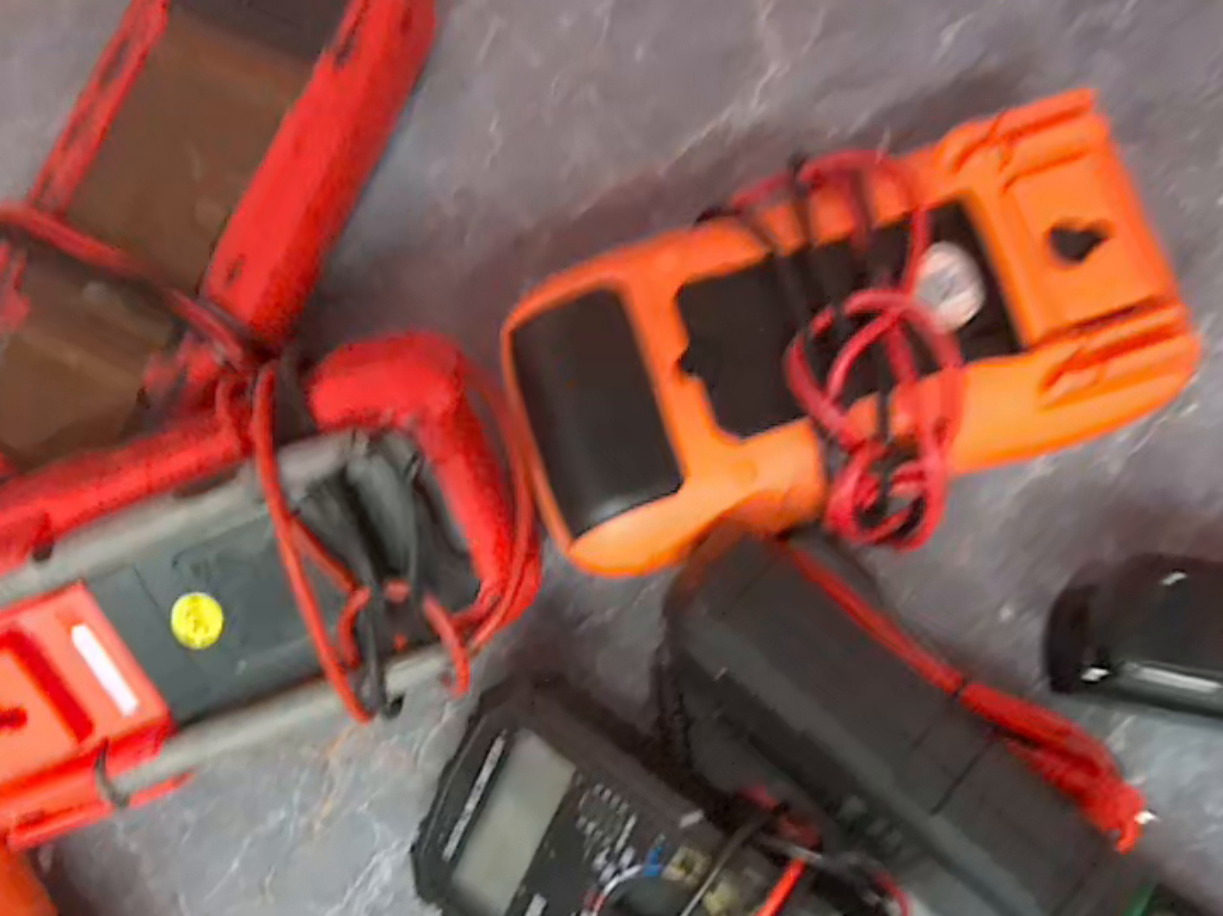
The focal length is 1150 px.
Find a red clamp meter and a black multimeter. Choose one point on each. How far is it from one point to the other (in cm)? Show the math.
Red clamp meter: at (171, 232), depth ≈ 33.2 cm
Black multimeter: at (579, 864), depth ≈ 28.1 cm
Difference across the image ≈ 20.0 cm
Depth difference = 33.2 - 28.1 = 5.1 cm
Total distance = sqrt(difference across the image^2 + depth difference^2) = sqrt(20.0^2 + 5.1^2) = 20.6 cm
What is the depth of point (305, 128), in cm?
33.5
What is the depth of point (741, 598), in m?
0.26
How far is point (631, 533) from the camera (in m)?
0.28
